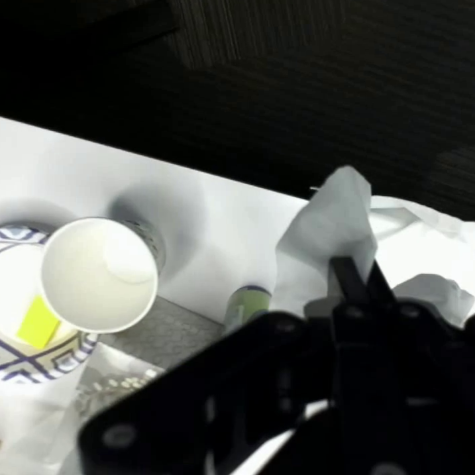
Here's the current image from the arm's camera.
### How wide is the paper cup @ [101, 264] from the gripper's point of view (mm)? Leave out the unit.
87

